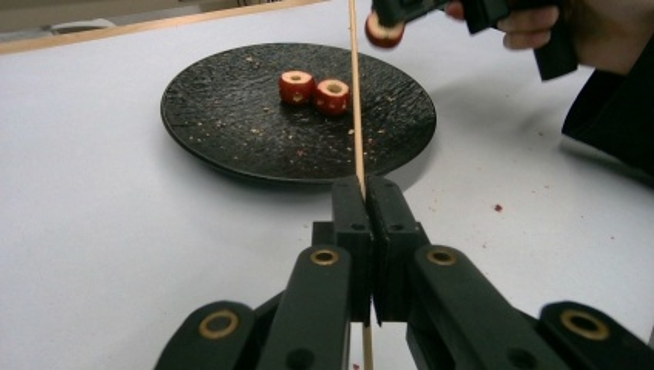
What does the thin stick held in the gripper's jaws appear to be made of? Wood or bamboo
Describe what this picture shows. A black gripper holds a thin wooden stick upright in front of a dark round plate with two red, hollow-centred pieces on it, while a hand with another black gripper holds a third red piece at the upper right.
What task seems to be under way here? Red pieces with holes through them seem to be getting threaded onto a skewer.
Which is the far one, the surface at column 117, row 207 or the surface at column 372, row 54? surface at column 372, row 54
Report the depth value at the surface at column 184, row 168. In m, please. 0.224
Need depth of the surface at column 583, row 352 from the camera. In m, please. 0.051
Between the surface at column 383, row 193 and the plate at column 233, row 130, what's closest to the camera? surface at column 383, row 193
